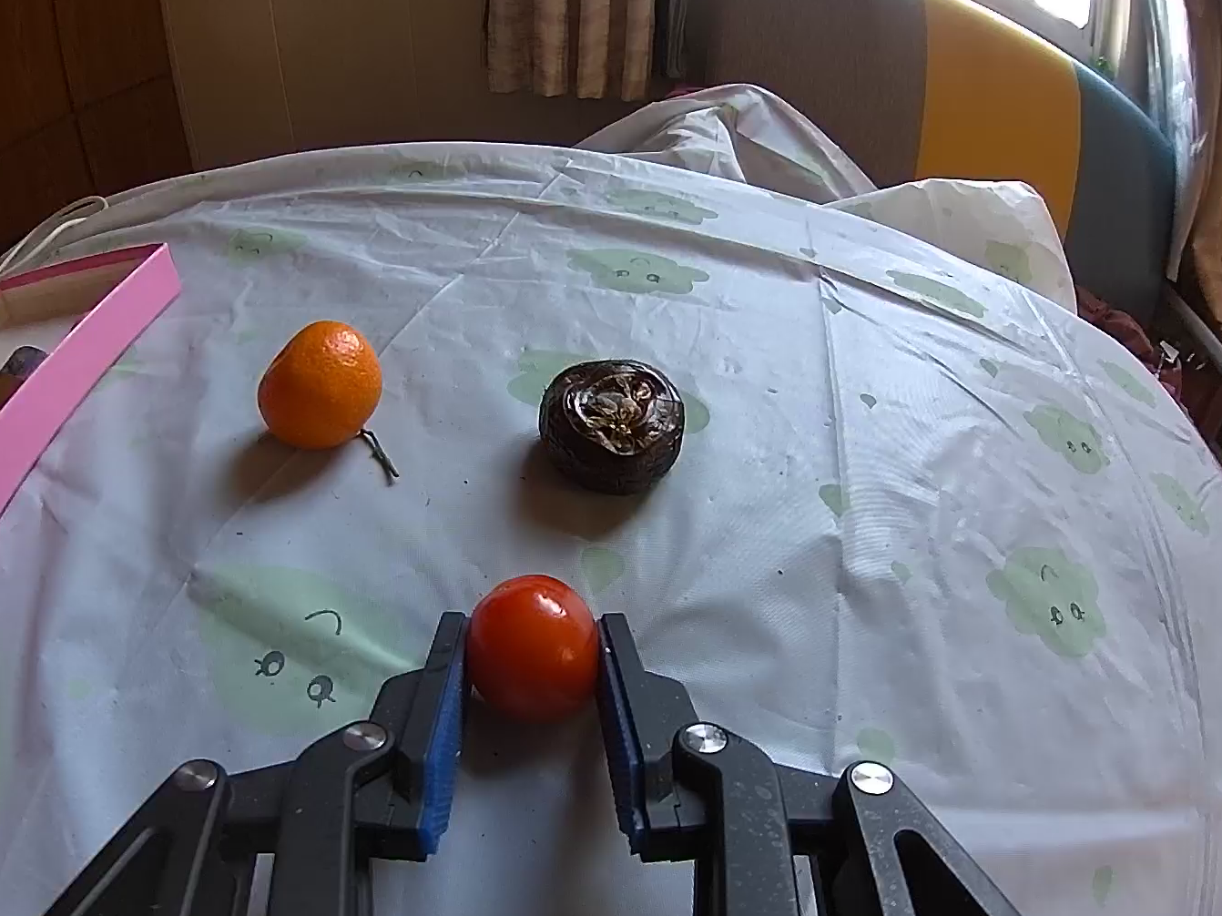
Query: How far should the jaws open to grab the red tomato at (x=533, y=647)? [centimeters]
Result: 2.6cm
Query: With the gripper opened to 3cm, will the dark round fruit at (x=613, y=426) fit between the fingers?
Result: No
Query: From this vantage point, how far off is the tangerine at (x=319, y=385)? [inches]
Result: 5.9in
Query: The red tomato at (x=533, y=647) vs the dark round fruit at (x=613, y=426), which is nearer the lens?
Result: The red tomato
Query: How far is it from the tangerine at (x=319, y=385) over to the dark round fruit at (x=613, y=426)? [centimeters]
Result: 8.3cm
